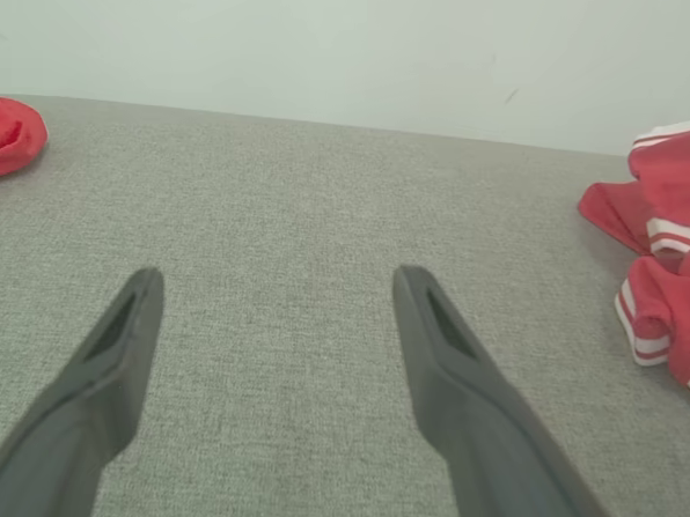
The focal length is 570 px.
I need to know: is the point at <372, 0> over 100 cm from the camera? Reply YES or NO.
NO.
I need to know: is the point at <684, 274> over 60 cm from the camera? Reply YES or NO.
NO.
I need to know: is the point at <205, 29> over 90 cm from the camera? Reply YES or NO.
NO.
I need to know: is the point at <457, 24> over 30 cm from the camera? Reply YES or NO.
YES.
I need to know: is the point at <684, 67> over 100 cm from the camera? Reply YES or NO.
NO.
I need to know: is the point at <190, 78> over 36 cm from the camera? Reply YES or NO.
YES.
